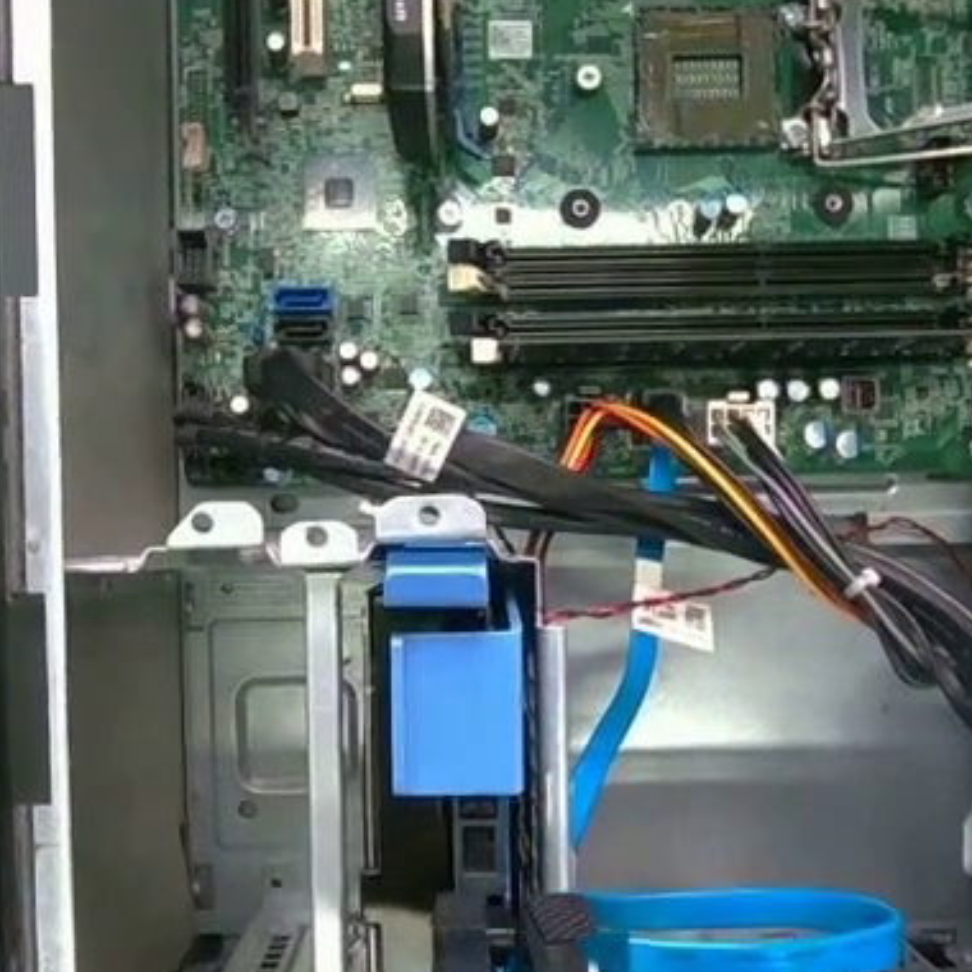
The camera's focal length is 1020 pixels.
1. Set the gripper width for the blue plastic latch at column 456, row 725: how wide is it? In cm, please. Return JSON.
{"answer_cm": 2.1}
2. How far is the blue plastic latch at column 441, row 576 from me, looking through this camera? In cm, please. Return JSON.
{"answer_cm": 15.7}
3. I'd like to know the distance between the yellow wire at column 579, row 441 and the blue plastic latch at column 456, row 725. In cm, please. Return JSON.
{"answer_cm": 12.3}
